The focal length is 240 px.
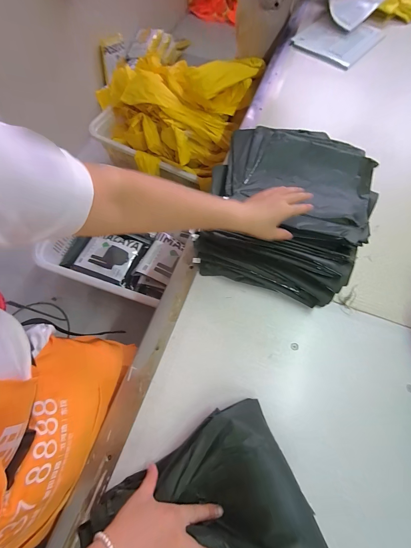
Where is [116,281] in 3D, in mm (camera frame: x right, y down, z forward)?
(-379, 32, 1022)

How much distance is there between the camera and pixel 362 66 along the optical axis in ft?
2.705

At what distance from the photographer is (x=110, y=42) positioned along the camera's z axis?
1.563m

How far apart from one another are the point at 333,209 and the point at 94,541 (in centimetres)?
65.0

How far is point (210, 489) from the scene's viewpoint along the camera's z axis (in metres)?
0.341

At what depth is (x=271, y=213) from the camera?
0.398 metres

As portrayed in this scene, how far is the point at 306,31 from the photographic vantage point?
885mm

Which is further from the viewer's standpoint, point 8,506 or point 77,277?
point 77,277

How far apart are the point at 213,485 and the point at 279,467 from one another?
0.323 ft

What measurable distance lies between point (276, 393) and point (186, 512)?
0.217 metres

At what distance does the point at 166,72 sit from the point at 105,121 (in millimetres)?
409

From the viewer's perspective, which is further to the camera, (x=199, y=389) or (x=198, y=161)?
(x=198, y=161)

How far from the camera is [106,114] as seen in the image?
1279 mm

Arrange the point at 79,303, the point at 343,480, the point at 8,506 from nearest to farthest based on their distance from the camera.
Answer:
the point at 8,506 < the point at 343,480 < the point at 79,303

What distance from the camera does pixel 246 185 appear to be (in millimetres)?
560

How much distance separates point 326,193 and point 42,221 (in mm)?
561

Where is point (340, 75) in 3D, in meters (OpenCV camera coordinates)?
(0.463, -0.682, 0.822)

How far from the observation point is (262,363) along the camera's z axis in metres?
0.453

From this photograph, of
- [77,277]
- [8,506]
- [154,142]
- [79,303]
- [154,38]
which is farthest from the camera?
[154,38]

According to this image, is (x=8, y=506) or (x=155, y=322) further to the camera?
(x=155, y=322)

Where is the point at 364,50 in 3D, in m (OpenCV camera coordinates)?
(0.570, -0.805, 0.859)

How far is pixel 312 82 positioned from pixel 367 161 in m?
0.467

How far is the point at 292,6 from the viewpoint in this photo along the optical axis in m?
0.957
